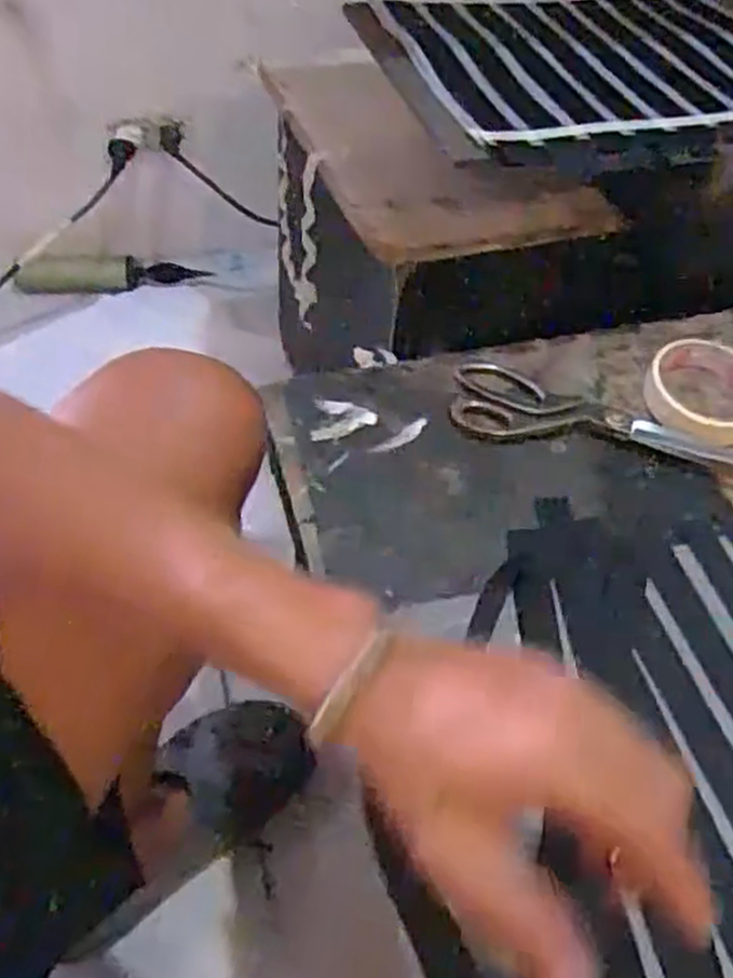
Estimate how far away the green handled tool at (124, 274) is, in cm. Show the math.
Opposite edges: (16, 276), (211, 273)
Real span parallel to the image plane ≈ 29.0 cm
Apparent span = √((211 - 16)² + (276 - 273)²) = 195 px
Focal length ≈ 860 px
Distance from the camera = focal length · real span / apparent span = 860 · 29.0 / 195 = 127.9 cm
